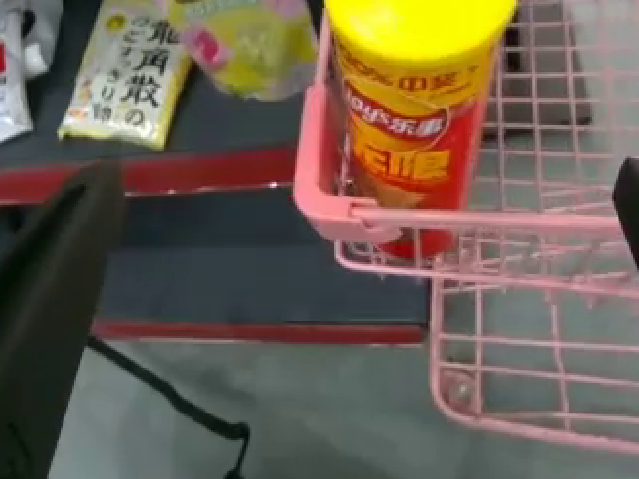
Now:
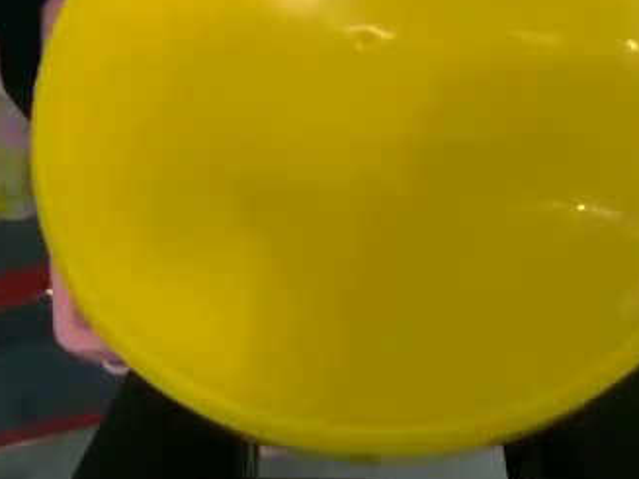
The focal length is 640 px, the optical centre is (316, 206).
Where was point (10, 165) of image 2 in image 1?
[272, 33]
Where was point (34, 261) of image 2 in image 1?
[275, 144]
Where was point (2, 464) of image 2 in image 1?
[208, 355]
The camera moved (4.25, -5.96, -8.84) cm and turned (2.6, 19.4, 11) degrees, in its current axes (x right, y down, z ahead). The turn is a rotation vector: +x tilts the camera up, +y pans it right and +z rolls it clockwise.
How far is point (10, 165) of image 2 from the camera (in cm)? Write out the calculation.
Match in image 1: (272, 33)
Lens distortion: small
Without the rotation = (272, 33) rotated by (-2.6, -19.4, -11) degrees = (9, 84)
Disparity in y = 84 − 165 = -81 px
Pixels from centre = 84 − 206 = -122 px
Depth = (focal length × move down − pixels from centre × move ahead) ÷ disparity = (640 × (-5.96) − (-122) × (-8.84)) ÷ (-81) = (-3814.4 − 1078.48) ÷ (-81) = -4892.88 ÷ (-81) = 60.4 cm
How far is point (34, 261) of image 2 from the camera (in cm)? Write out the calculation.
Match in image 1: (275, 144)
Lens distortion: small
Without the rotation = (275, 144) rotated by (-2.6, -19.4, -11) degrees = (36, 201)
Disparity in y = 201 − 261 = -60 px
Pixels from centre = 201 − 206 = -5 px
Depth = (focal length × move down − pixels from centre × move ahead) ÷ disparity = (640 × (-5.96) − (-5) × (-8.84)) ÷ (-60) = (-3814.4 − 44.2) ÷ (-60) = -3858.6 ÷ (-60) = 64.3 cm
